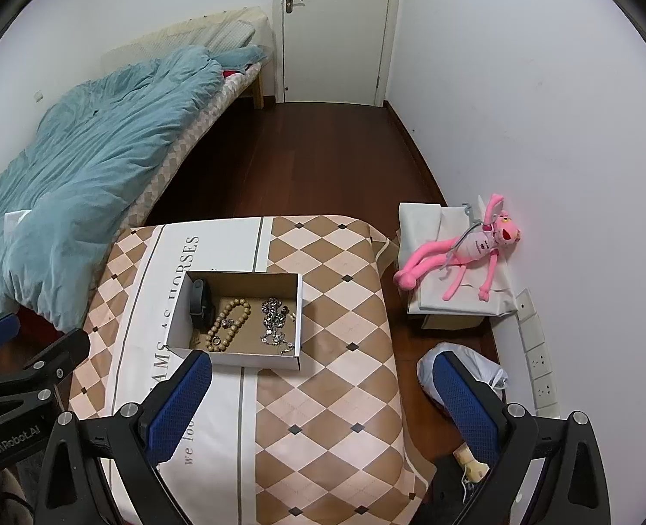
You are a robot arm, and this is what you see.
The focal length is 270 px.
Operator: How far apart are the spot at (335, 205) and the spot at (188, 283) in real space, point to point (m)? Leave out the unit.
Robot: 0.945
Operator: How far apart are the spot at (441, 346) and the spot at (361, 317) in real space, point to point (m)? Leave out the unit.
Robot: 0.491
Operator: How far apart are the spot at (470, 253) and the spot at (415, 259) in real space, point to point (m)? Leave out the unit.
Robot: 0.187
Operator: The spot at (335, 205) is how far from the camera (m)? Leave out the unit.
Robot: 1.224
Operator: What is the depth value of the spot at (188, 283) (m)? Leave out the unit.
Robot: 0.365
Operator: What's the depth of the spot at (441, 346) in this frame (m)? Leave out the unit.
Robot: 0.746
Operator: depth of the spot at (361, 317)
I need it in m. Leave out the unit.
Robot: 0.406
